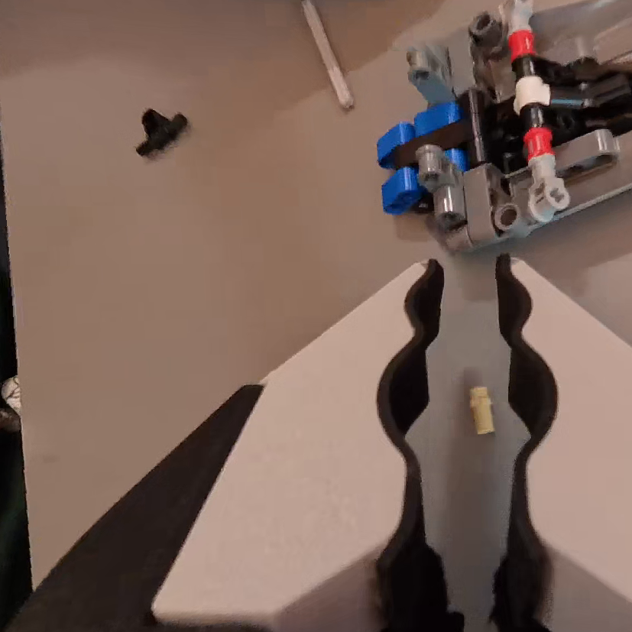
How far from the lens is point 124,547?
0.252 feet

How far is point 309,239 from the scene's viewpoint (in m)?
0.217

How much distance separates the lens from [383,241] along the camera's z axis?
200 millimetres

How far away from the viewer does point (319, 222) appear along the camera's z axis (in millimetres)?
217

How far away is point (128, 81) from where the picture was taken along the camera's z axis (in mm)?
302

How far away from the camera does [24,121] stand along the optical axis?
0.337 meters

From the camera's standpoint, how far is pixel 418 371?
10.4 cm

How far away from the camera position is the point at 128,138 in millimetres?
290
